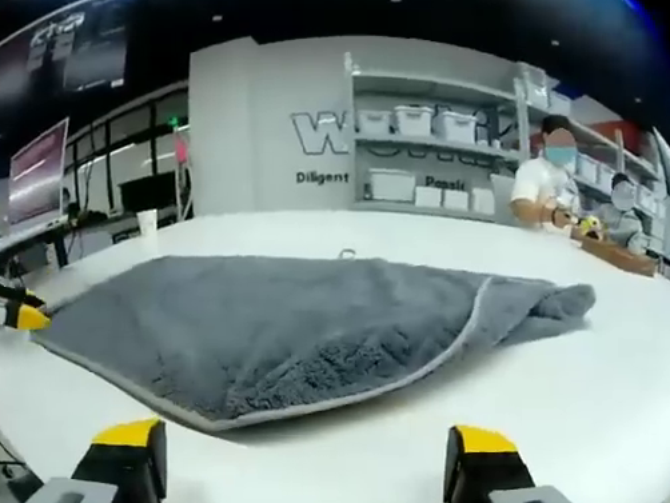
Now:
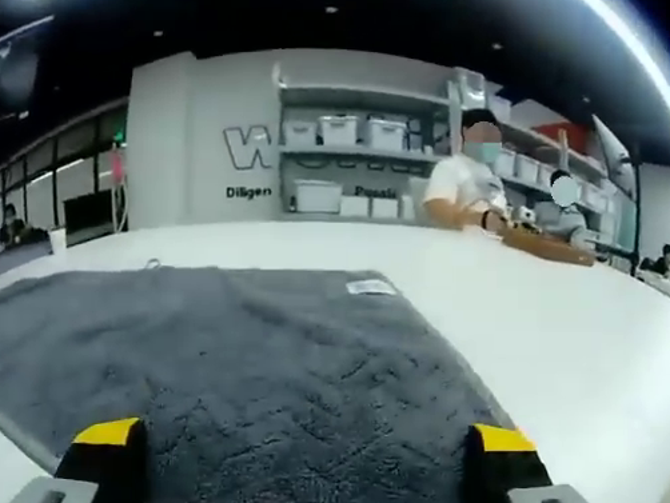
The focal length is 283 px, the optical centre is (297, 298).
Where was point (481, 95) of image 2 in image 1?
[543, 91]
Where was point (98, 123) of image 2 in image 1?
[153, 107]
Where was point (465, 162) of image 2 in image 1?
[545, 165]
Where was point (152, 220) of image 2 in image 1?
[221, 204]
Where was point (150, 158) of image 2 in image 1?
[215, 141]
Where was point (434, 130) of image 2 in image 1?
[499, 123]
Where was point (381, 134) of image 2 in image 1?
[454, 126]
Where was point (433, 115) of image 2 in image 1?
[497, 108]
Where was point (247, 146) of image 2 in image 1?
[317, 131]
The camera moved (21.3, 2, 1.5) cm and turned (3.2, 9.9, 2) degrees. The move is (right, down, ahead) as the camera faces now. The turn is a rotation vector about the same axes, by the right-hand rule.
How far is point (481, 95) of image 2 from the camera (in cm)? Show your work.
Match in image 1: (543, 91)
Lens distortion: too large to triangulate
Depth by eye ≈ 171.9 cm
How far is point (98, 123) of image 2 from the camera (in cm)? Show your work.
Match in image 1: (153, 107)
Lens distortion: too large to triangulate
Depth by eye ≈ 262.6 cm
